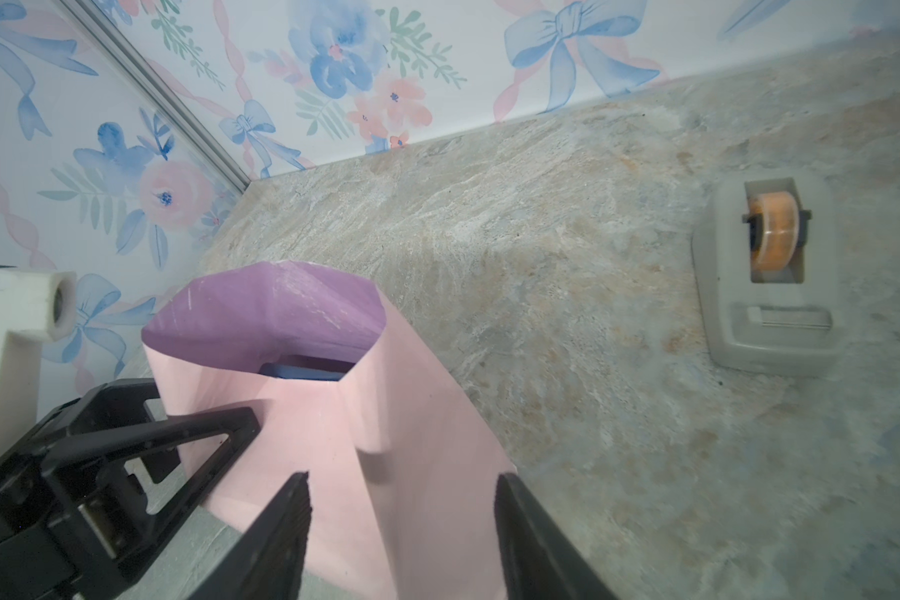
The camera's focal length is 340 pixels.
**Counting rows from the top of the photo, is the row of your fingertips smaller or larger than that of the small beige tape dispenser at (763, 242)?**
Larger.

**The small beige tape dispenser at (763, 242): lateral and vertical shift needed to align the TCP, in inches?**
Right: 8.5 in, up: 1.0 in.

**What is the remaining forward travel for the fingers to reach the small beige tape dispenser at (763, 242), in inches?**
~5.1 in.

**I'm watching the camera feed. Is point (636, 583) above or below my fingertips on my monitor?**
Below.

